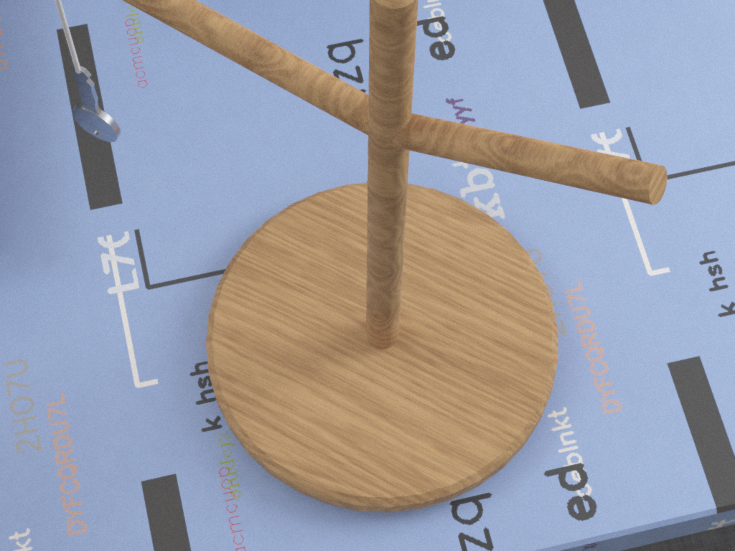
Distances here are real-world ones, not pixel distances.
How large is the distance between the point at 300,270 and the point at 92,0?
0.607 feet

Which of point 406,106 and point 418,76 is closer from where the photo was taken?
point 406,106

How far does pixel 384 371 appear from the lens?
0.688 m

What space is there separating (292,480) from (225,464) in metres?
0.033

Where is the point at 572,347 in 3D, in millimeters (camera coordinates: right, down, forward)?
(90, 32, 709)

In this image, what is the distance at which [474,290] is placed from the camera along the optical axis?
0.705 m

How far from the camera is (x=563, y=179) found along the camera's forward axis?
0.496 meters

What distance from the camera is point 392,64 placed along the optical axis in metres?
0.488

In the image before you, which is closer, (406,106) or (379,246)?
(406,106)

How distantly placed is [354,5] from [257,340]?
18.8 centimetres

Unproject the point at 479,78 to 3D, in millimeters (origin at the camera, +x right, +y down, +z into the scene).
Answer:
(54, -94, 767)

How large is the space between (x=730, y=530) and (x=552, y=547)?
889mm

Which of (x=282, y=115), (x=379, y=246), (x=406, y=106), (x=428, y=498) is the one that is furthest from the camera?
(x=282, y=115)

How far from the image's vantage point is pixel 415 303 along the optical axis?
0.702m

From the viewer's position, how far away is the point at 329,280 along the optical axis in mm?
706

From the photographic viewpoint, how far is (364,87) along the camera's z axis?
0.765m

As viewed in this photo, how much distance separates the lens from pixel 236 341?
0.694 m
